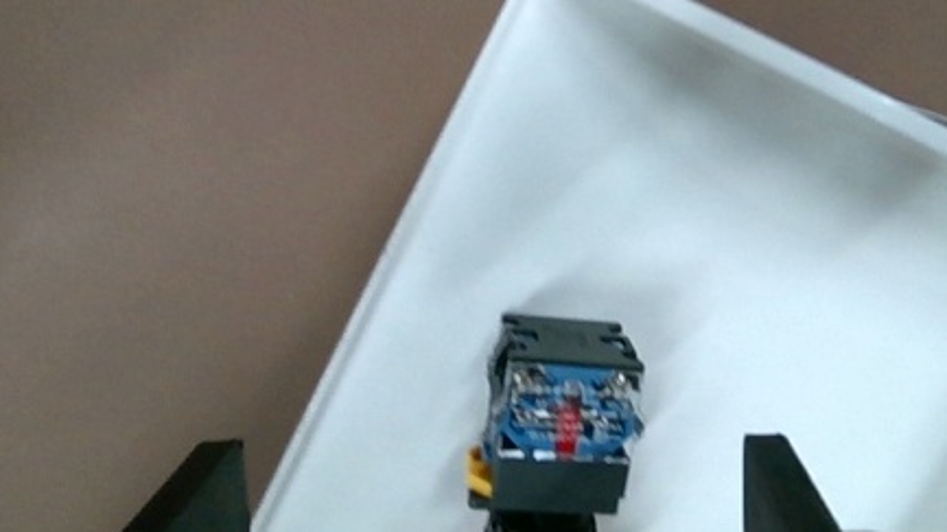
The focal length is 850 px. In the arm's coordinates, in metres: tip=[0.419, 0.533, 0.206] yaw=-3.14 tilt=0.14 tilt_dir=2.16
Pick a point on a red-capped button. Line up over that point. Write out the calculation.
Red-capped button: at (558, 491)
Going straight down, the gripper lands at: (487, 333)
Error right in the picture ≈ 0.016 m
Error up in the picture ≈ -0.031 m
Picture right, in the arm's axes = (cos(yaw), sin(yaw)) = (cos(-3.14), sin(-3.14)) = (-1.000, -0.002)
Picture up, in the arm's axes = (-sin(yaw), cos(yaw)) = (0.002, -1.000)
Move = error right * picture right + error up * picture up = 0.016 * (-1.000, -0.002) + (-0.031) * (0.002, -1.000) = (-0.016, 0.031) m
Goal = tip + move = (0.419, 0.533) + (-0.016, 0.031) = (0.403, 0.564) m
Length of the move = sqrt((-0.016)^2 + 0.031^2) = 0.035 m
Lined up before the move (within 0.02 m)? 0.035 >= 0.02, so no
